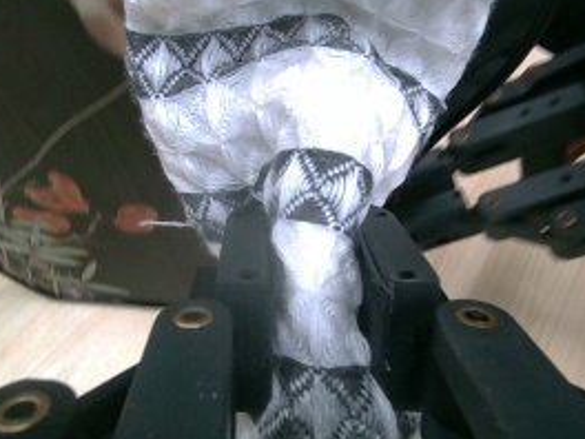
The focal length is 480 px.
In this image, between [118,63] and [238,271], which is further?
[118,63]

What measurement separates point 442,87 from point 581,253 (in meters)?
0.111

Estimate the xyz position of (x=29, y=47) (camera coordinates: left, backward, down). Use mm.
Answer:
(68, -119, -45)

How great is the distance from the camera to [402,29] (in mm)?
84

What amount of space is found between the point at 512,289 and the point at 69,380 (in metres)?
0.252

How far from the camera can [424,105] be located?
91 mm

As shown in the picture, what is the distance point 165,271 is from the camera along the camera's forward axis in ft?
0.705

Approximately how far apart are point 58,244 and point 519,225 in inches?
6.94

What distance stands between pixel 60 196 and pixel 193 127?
108 mm

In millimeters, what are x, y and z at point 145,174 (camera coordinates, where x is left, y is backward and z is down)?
(51, -162, -16)

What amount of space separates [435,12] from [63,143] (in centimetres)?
11.7

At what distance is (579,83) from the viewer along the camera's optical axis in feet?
0.603

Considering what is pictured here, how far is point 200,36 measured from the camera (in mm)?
83

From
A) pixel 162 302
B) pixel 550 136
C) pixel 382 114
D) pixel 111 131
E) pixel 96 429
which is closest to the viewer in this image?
pixel 96 429

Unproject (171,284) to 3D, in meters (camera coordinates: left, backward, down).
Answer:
(0.057, -0.225, 0.031)

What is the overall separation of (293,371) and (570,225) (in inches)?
4.85

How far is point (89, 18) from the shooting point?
11.4cm

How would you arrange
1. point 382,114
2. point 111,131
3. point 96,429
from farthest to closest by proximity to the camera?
1. point 111,131
2. point 382,114
3. point 96,429

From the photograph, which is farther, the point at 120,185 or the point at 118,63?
the point at 120,185

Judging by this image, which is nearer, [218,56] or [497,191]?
[218,56]

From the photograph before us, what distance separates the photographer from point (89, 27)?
0.116 metres

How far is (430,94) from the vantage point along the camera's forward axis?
0.300ft

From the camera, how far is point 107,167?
0.518 feet
